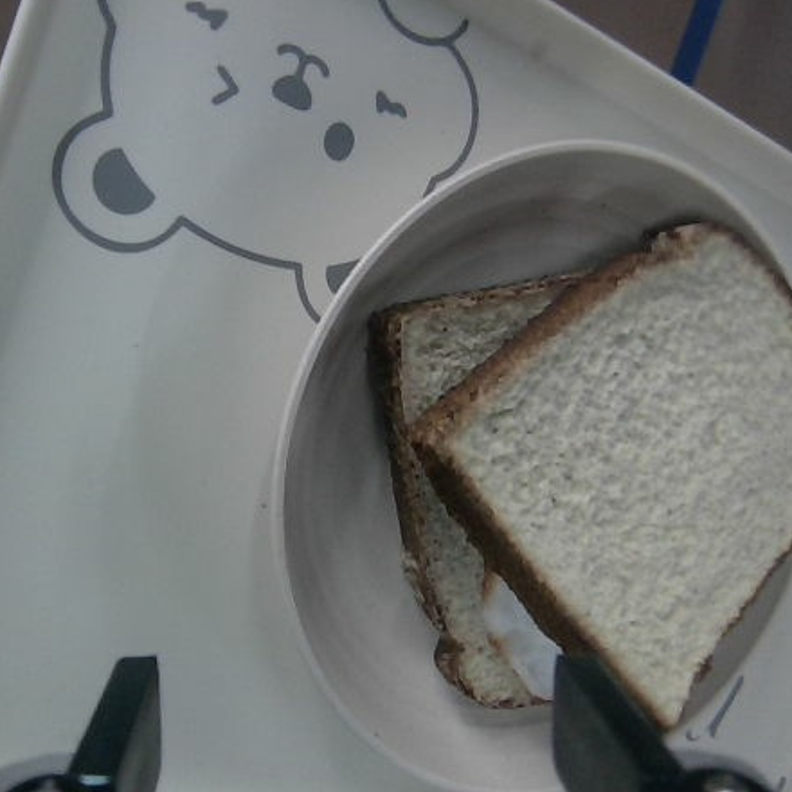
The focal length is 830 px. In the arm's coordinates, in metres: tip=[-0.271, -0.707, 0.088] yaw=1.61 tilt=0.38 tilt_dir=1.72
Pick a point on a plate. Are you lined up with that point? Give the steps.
Plate: pixel (553, 209)
Spot straight below the gripper: (225, 578)
Offset right in the image ≈ 0.099 m
Offset up in the image ≈ 0.105 m
Image right, in the arm's axes = (cos(yaw), sin(yaw)) = (cos(1.61), sin(1.61)) = (-0.039, 0.999)
Image up, in the arm's axes = (-sin(yaw), cos(yaw)) = (-0.999, -0.039)
Move = offset right * image right + offset up * image up = 0.099 * (-0.039, 0.999) + 0.105 * (-0.999, -0.039) = (-0.109, 0.095) m
Goal = tip + move = (-0.271, -0.707) + (-0.109, 0.095) = (-0.380, -0.612) m
Distance to move = sqrt((-0.109)^2 + 0.095^2) = 0.145 m
Lined up (within 0.02 m)? 0.145 >= 0.02, so no
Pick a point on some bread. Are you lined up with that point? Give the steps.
Bread: pixel (629, 454)
Spot straight below the gripper: (225, 578)
Offset right in the image ≈ 0.103 m
Offset up in the image ≈ 0.034 m
Image right, in the arm's axes = (cos(yaw), sin(yaw)) = (cos(1.61), sin(1.61)) = (-0.039, 0.999)
Image up, in the arm's axes = (-sin(yaw), cos(yaw)) = (-0.999, -0.039)
Move = offset right * image right + offset up * image up = 0.103 * (-0.039, 0.999) + 0.034 * (-0.999, -0.039) = (-0.038, 0.102) m
Goal = tip + move = (-0.271, -0.707) + (-0.038, 0.102) = (-0.309, -0.605) m
Distance to move = sqrt((-0.038)^2 + 0.102^2) = 0.109 m
Lined up (within 0.02 m)? 0.109 >= 0.02, so no
